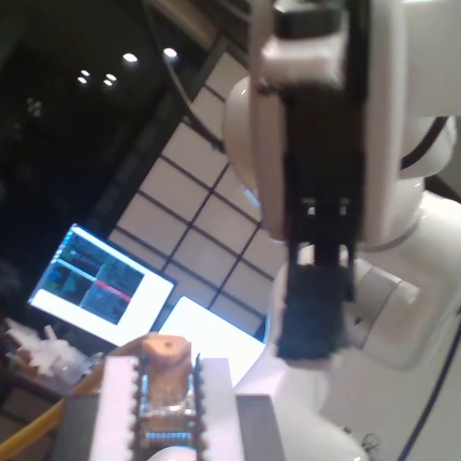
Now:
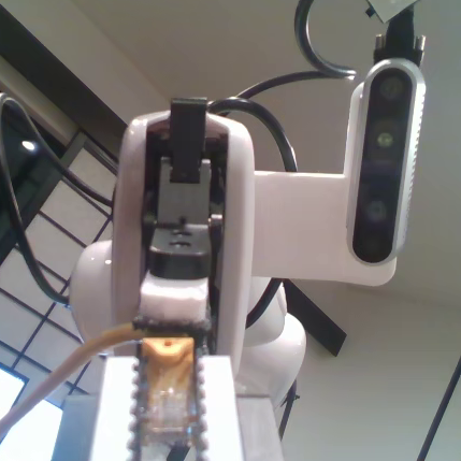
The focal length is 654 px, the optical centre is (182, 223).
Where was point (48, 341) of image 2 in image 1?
[195, 246]
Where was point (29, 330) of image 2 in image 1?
[176, 236]
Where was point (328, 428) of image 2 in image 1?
out of view
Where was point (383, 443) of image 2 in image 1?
out of view
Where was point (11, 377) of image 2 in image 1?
[161, 280]
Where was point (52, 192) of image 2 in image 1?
[194, 101]
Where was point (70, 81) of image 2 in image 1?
out of view
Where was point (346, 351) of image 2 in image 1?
out of view
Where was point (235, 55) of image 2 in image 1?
out of view
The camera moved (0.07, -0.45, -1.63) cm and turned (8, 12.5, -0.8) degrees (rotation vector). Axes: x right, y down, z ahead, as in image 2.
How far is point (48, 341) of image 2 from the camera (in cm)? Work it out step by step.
In image 1: (195, 246)
Lens distortion: small
With the camera's turn undone = (195, 246) rotated by (-8, -12.5, 0.8) degrees = (48, 339)
Disparity in y = 339 - 341 = -2 px, too small to triangulate
Depth by eye ≈ 240.1 cm
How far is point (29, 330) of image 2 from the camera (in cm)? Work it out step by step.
In image 1: (176, 236)
Lens distortion: small
With the camera's turn undone = (176, 236) rotated by (-8, -12.5, 0.8) degrees = (29, 329)
Disparity in y = 329 - 330 = -1 px, too small to triangulate
Depth by eye ≈ 241.0 cm
